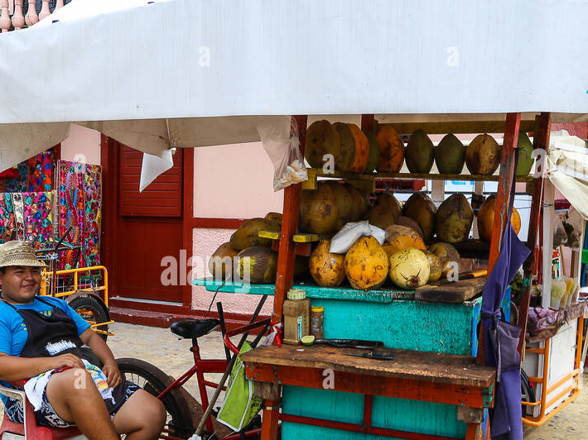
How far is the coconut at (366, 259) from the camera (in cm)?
357.6
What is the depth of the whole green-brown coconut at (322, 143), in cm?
385.7
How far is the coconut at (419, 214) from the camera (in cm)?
429.3
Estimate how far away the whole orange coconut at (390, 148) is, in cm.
428.9
